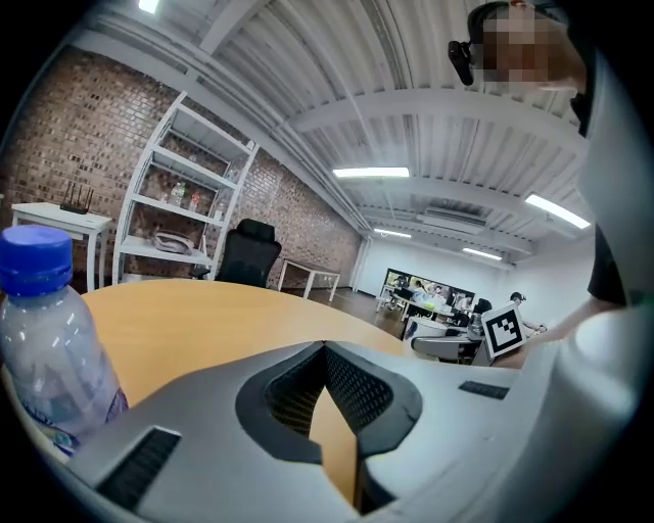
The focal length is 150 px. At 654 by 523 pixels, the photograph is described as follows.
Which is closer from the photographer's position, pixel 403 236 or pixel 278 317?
pixel 278 317

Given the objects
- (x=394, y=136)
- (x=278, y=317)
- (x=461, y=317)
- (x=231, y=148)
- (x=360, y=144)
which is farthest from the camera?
(x=461, y=317)

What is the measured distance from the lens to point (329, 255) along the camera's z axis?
15.244 ft

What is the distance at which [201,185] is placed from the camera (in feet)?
4.874

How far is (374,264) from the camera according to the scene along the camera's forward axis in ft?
17.769

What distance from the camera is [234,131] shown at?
5.375ft

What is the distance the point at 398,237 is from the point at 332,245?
233.6 centimetres

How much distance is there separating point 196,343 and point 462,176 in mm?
3453

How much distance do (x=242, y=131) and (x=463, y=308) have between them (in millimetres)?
7419

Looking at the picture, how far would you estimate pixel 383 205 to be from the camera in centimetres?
438.4

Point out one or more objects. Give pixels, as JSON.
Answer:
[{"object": "bottle", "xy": [47, 338]}]

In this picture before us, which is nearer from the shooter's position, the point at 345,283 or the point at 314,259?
the point at 314,259

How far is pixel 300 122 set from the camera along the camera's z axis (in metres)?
1.822

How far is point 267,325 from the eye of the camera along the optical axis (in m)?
0.434

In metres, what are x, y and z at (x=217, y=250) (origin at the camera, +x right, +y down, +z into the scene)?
(-1.241, -0.094, 1.495)

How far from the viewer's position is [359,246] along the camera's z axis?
18.898 ft

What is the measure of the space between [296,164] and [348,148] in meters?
1.027

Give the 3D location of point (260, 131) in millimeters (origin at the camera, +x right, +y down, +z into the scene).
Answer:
(-1071, -1989, 1872)
